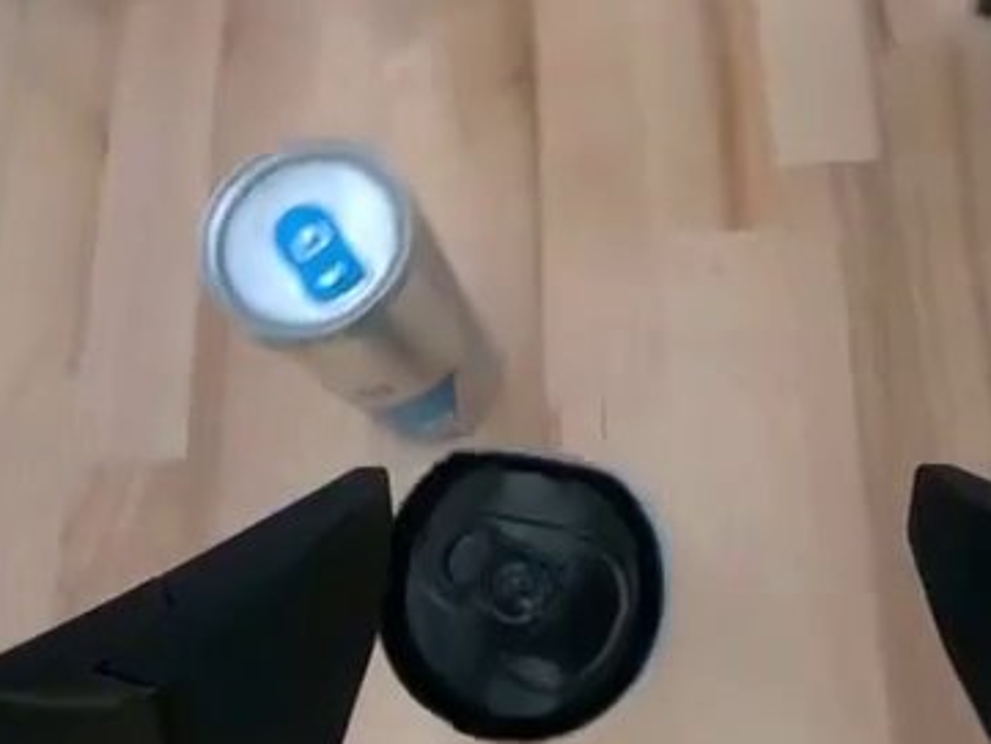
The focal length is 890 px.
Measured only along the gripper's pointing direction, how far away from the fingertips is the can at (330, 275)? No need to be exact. About 105 mm along the axis.
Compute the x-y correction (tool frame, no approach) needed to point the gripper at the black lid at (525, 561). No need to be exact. Approximately 21 mm left and 39 mm down.
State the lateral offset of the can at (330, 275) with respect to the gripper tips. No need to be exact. 69 mm left or so.
